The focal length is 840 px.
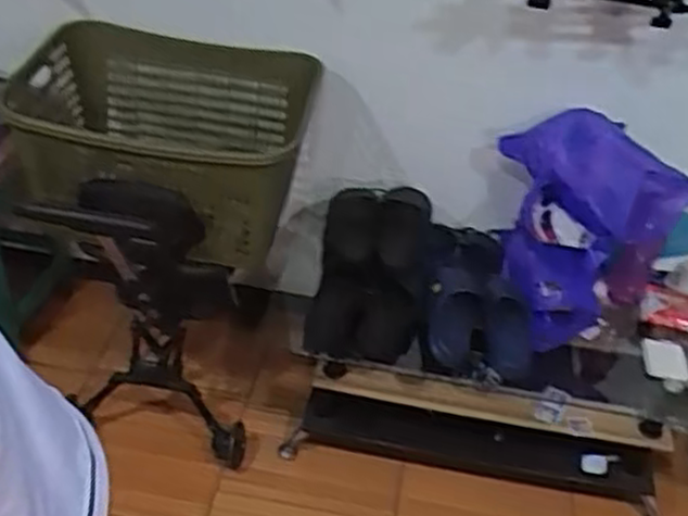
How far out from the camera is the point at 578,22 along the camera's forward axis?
1637 mm

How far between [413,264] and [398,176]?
0.29 metres

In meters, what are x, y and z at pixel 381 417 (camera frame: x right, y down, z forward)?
(0.085, 0.362, 1.892)

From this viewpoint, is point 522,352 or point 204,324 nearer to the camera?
point 522,352

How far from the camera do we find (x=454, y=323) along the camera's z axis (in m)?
1.77

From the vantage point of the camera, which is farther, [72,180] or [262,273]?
[262,273]

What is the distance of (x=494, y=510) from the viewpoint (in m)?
1.85

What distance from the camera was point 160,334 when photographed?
182.4 centimetres

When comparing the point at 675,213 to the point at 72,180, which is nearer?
the point at 72,180

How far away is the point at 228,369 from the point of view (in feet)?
6.75

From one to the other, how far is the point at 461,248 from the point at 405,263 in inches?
10.11

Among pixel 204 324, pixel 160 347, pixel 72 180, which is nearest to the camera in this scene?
pixel 72 180

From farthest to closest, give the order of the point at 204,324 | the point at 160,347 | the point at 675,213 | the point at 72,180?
the point at 204,324
the point at 160,347
the point at 675,213
the point at 72,180

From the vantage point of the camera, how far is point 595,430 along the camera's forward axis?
5.741ft

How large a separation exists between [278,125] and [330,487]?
0.80 metres

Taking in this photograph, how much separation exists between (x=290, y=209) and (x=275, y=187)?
50.3cm

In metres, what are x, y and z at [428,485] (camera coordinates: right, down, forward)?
(0.189, 0.511, 1.878)

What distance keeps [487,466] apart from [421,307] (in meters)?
0.41

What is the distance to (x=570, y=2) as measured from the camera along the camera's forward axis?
5.235ft

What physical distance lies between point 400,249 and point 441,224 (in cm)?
26.2

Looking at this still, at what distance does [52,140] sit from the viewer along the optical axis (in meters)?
1.49

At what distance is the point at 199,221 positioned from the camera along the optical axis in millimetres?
1542

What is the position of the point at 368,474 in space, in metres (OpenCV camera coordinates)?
(0.055, 0.488, 1.884)
